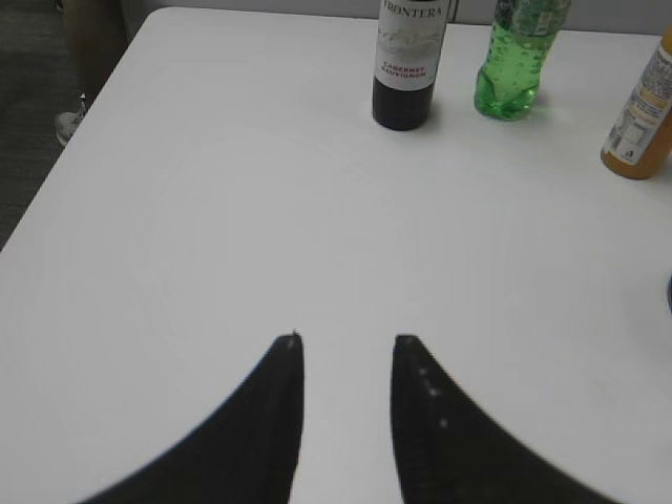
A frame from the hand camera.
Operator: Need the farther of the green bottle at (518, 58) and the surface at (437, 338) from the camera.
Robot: green bottle at (518, 58)
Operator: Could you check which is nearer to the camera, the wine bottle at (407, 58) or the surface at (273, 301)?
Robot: surface at (273, 301)
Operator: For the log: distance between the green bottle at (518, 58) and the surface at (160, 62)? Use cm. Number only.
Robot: 40.8
